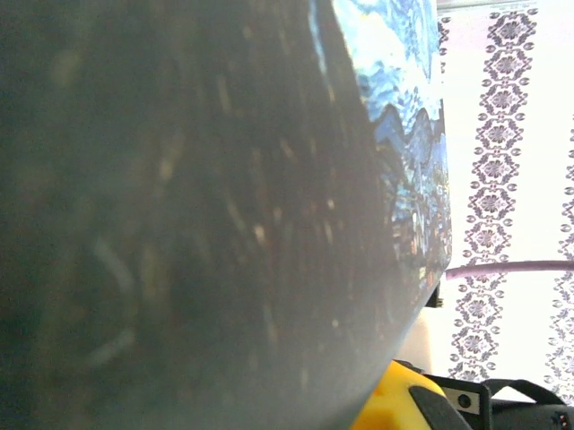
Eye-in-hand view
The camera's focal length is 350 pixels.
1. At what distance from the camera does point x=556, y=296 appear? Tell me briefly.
Maybe 55.0 cm.
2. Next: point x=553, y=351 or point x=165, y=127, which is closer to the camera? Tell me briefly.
Should be point x=165, y=127.
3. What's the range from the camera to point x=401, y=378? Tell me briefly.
Roughly 6.6 cm.
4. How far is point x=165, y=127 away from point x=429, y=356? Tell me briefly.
approx 67.9 cm
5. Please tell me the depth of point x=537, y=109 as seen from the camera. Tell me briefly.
The depth is 57.7 cm.
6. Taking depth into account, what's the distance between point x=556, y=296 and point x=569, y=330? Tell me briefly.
They're about 5.3 cm apart.
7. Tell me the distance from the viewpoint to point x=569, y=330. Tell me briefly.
The depth is 54.2 cm.
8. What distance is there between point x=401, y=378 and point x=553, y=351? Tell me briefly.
The distance is about 65.5 cm.
